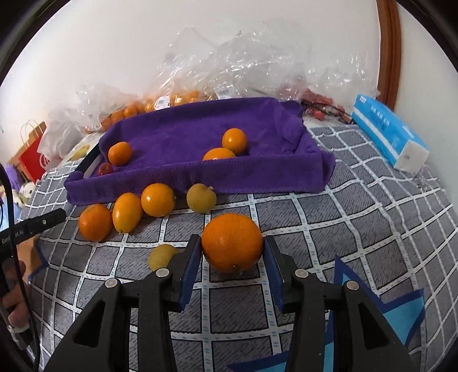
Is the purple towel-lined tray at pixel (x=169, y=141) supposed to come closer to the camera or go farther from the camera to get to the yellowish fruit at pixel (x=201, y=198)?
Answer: closer
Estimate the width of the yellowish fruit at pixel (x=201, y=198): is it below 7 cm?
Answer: yes
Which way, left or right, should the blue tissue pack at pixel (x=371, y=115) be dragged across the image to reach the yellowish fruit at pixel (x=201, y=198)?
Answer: left
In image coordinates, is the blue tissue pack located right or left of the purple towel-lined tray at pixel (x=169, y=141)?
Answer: right
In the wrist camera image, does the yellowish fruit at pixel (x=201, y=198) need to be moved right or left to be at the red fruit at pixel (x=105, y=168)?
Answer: left
